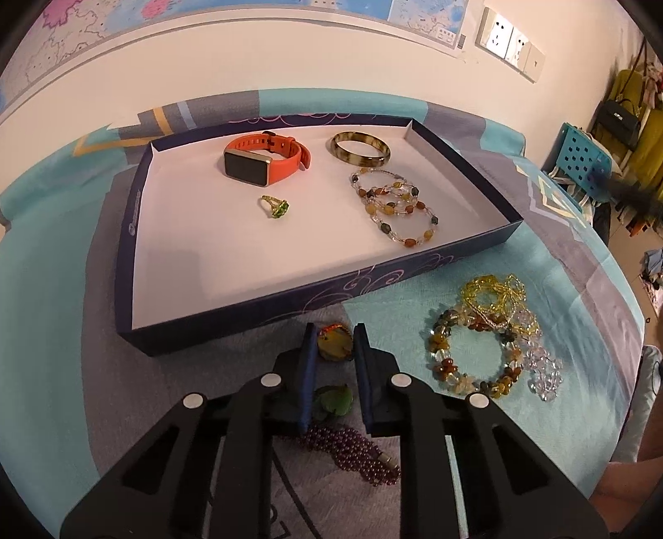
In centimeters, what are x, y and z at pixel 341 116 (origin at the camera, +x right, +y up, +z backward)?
(1.0, 16.1, -23.5)

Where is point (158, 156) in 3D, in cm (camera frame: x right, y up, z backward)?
(-15.8, 10.3, -17.8)

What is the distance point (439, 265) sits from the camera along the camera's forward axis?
0.536 ft

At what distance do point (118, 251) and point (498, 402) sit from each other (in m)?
0.230

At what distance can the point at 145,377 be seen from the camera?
0.096m

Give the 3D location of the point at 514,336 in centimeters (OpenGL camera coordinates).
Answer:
(12.3, -4.6, -13.6)

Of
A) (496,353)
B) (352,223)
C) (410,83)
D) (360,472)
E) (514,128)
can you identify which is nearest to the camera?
(360,472)

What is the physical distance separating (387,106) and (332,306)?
0.302 m

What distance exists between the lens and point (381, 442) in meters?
0.099

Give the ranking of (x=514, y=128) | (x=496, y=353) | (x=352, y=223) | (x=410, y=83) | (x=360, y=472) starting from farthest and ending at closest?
(x=514, y=128), (x=410, y=83), (x=352, y=223), (x=496, y=353), (x=360, y=472)

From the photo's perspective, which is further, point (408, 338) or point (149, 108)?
point (149, 108)

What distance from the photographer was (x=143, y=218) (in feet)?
0.488

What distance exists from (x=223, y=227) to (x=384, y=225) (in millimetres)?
111

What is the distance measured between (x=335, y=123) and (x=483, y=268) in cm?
20.3

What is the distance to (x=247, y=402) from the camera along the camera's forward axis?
0.211 ft

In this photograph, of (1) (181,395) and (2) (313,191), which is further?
(2) (313,191)

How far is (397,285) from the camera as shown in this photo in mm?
155

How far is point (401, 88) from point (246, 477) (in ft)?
1.388

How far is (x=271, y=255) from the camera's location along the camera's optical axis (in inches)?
5.97

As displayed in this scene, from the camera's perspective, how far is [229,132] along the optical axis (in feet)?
0.655

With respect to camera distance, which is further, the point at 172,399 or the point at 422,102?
the point at 422,102

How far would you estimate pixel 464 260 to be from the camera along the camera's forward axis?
0.178 metres

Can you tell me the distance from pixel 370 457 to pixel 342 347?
57 millimetres
